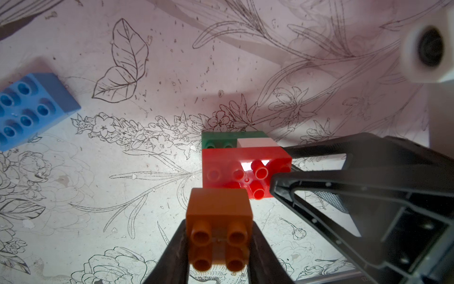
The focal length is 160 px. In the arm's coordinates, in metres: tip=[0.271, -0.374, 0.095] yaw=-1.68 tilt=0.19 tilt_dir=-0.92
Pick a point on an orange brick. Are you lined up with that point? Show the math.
Orange brick: at (218, 208)
Going straight down, the gripper lands at: (220, 229)
Error right in the picture ≈ -0.003 m
Error up in the picture ≈ 0.025 m
Picture right, in the arm's axes = (cos(yaw), sin(yaw)) = (cos(-1.68), sin(-1.68)) = (-0.109, -0.994)
Picture up, in the arm's axes = (-sin(yaw), cos(yaw)) = (0.994, -0.109)
Move = error right × picture right + error up × picture up = -0.003 × (-0.109, -0.994) + 0.025 × (0.994, -0.109) = (0.025, 0.000) m
Goal = tip + move = (0.271, -0.374) + (0.025, 0.000) = (0.296, -0.374) m
Length of the move = √(0.025² + 0.000²) = 0.025 m
Lined up (within 0.02 m)? 0.025 ≥ 0.02, so no
